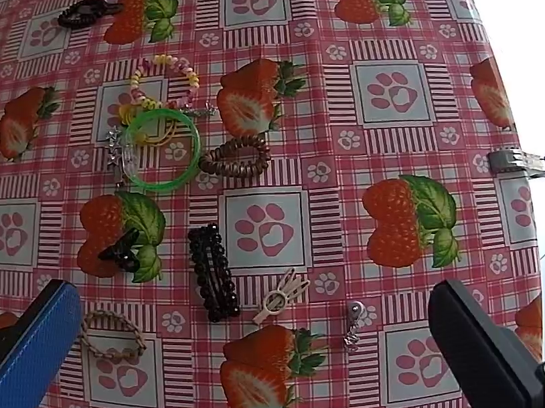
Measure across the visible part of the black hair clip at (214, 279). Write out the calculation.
True size ≈ 8.0 cm
Edges: (200, 226), (224, 318)
Size in pixels = √((224 − 200)² + (318 − 226)²) = 95 px
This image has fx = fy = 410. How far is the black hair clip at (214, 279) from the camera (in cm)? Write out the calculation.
Depth = focal length × true size / size in pixels = 410 × 8.0 / 95 = 34.5 cm
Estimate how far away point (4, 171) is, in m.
0.389
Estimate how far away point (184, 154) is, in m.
0.374
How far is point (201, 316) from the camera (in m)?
0.325
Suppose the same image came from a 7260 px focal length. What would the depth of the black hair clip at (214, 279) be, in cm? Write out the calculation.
Depth = focal length × true size / size in pixels = 7260 × 8.0 / 95 = 611.4 cm
